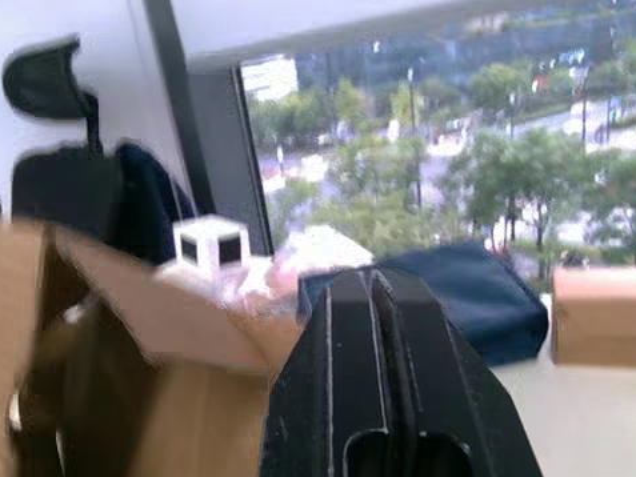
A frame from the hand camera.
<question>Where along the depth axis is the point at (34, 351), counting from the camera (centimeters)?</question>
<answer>About 14 centimeters</answer>
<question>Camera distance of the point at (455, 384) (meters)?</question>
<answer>About 0.07 meters</answer>
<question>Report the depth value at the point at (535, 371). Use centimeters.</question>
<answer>About 50 centimeters</answer>
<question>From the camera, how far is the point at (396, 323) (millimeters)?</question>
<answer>About 74 millimeters</answer>
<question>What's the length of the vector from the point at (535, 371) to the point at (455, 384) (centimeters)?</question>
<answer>About 49 centimeters</answer>
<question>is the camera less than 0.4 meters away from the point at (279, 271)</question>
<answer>No</answer>
